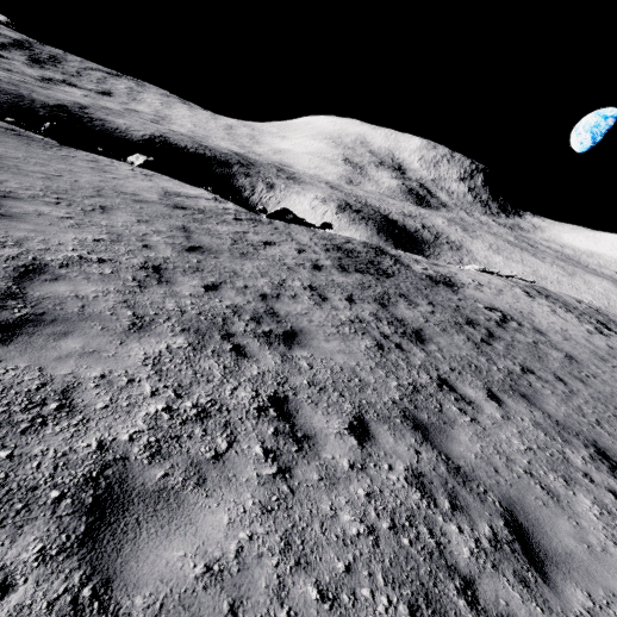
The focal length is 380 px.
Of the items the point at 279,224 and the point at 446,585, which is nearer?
the point at 446,585

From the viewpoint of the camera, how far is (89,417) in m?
3.08

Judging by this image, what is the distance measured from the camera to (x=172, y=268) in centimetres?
739

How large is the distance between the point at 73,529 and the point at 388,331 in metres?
7.59

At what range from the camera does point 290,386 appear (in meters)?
4.92

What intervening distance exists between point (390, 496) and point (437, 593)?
3.05 feet

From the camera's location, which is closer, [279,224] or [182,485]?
[182,485]

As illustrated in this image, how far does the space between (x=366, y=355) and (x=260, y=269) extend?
399cm

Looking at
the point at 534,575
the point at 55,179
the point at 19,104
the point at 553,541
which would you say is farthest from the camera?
the point at 19,104

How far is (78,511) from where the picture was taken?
2275 mm

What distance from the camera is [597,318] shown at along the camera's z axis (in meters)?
25.7

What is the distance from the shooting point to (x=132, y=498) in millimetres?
2516

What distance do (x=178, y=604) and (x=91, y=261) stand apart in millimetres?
5699

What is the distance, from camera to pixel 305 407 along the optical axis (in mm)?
4560

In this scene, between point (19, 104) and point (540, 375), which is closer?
point (540, 375)

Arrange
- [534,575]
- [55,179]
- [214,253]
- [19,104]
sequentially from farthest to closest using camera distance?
[19,104]
[55,179]
[214,253]
[534,575]

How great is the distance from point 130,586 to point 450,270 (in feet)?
75.6

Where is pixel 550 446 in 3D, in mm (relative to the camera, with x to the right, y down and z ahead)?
(3964, 2290, 6441)

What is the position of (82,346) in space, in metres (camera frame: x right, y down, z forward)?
(-2.51, 0.42, 4.03)

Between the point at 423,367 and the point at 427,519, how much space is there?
4313 millimetres

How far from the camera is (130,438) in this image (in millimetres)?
3025

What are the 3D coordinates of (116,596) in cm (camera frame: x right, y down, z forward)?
(-106, 159, 192)

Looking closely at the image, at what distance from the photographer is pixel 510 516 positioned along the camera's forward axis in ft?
13.7
